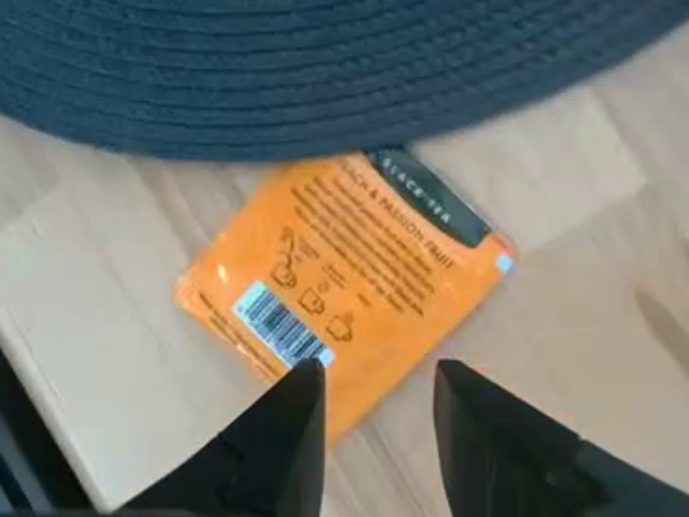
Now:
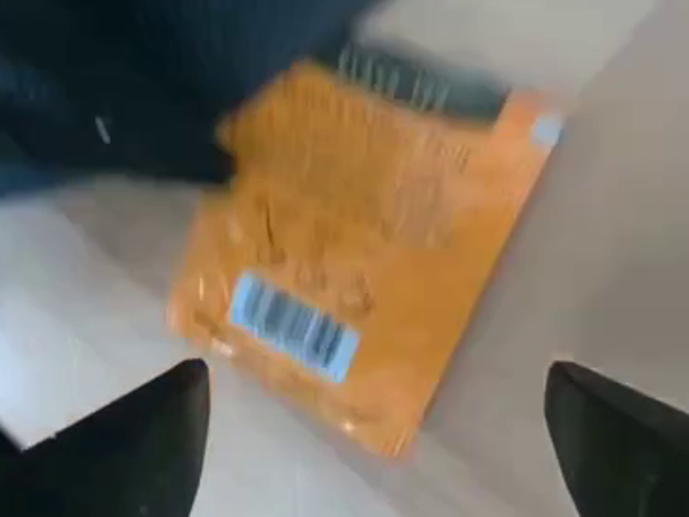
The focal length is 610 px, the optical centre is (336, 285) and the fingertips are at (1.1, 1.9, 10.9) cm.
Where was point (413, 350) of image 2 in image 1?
[368, 377]
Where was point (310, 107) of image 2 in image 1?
[351, 185]
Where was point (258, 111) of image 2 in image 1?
[312, 171]
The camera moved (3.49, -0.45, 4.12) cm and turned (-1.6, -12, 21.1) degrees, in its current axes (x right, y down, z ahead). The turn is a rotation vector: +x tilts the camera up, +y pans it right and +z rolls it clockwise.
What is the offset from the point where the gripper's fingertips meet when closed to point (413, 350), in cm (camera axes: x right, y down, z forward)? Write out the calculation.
Same point in image 1: (368, 377)
Lens distortion: small
Corrected for the turn = (368, 377) rotated by (1.6, 12, -21.1) degrees = (526, 321)
Shift in x = 526 − 413 = 113 px
Pixels from centre = 526 − 336 = 190 px
Depth = (focal length × move right − pixels from centre × move ahead) ÷ shift = (610 × 3.49 − 190 × 4.12) ÷ 113 = (2128.9 − 782.8) ÷ 113 = 1346.1 ÷ 113 = 11.9 cm
Right of the camera = (x − centre x) × depth ÷ focal length = (413 − 336) × 11.9 ÷ 610 = 1.5 cm
Down from the camera = (y − centre y) × depth ÷ focal length = (350 − 285) × 11.9 ÷ 610 = 1.3 cm
From the fingertips = (right, down, depth) − fingertips = (1.5, 1.3, 11.9) − (1.1, 1.9, 10.9) = (0.4, -0.6, 1.0) cm
Would closing now pinch that exact spot? maybe
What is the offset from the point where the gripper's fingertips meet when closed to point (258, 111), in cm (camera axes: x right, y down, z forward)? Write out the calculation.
Same point in image 1: (312, 171)
Lens distortion: small
Corrected for the turn = (312, 171) rotated by (1.6, 12, -21.1) degrees = (395, 146)
Shift in x = 395 − 258 = 137 px
Pixels from centre = 395 − 336 = 59 px
Depth = (focal length × move right − pixels from centre × move ahead) ÷ shift = (610 × 3.49 − 59 × 4.12) ÷ 137 = (2128.9 − 243.08) ÷ 137 = 1885.82 ÷ 137 = 13.8 cm
Right of the camera = (x − centre x) × depth ÷ focal length = (258 − 336) × 13.8 ÷ 610 = -1.8 cm
Down from the camera = (y − centre y) × depth ÷ focal length = (111 − 285) × 13.8 ÷ 610 = -3.9 cm
From the fingertips = (right, down, depth) − fingertips = (-1.8, -3.9, 13.8) − (1.1, 1.9, 10.9) = (-2.9, -5.8, 2.9) cm
Would closing now pinch that exact spot? no
